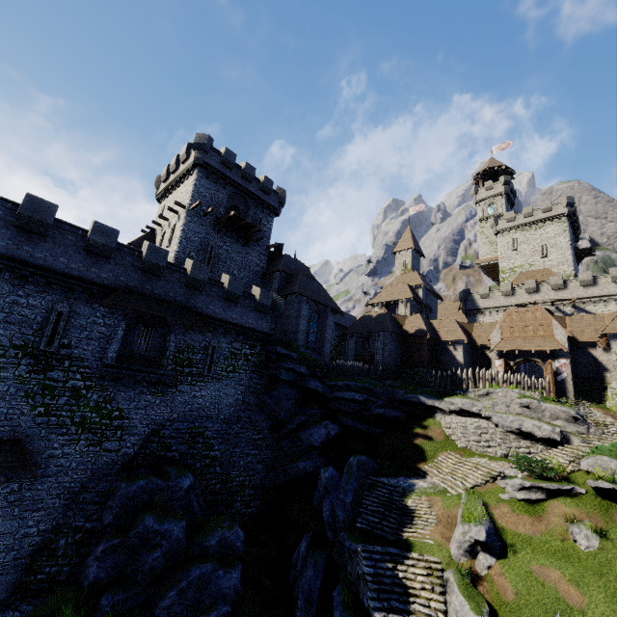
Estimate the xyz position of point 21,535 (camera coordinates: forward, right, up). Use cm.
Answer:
(1480, -1376, -1089)

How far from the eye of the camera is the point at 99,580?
47.0 ft

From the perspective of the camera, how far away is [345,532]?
17312 mm

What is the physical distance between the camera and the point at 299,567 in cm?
1814

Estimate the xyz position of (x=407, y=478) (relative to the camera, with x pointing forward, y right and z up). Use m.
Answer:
(22.00, 7.05, -12.13)

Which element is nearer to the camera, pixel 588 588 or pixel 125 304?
pixel 588 588

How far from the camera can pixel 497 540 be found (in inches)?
591

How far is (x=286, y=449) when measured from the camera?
25.1 metres

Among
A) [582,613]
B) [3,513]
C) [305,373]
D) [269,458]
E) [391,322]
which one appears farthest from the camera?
[391,322]

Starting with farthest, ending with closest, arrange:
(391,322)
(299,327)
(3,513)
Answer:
(391,322) → (299,327) → (3,513)

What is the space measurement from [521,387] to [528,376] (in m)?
19.1

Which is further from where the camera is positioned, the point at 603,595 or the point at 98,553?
the point at 98,553

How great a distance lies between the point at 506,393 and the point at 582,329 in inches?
561

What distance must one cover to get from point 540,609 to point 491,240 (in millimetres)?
58306

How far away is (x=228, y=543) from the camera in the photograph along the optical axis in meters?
17.8

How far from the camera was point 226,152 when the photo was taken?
31484 millimetres

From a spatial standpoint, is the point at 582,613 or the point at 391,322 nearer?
the point at 582,613

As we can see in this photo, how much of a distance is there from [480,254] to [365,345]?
1370 inches

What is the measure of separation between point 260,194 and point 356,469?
28.9 m

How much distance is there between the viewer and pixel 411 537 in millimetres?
16891

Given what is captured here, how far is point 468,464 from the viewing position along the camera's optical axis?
21.7 metres

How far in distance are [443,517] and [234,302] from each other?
19.3 metres

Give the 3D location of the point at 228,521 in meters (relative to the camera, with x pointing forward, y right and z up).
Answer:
(18.31, -4.72, -12.62)
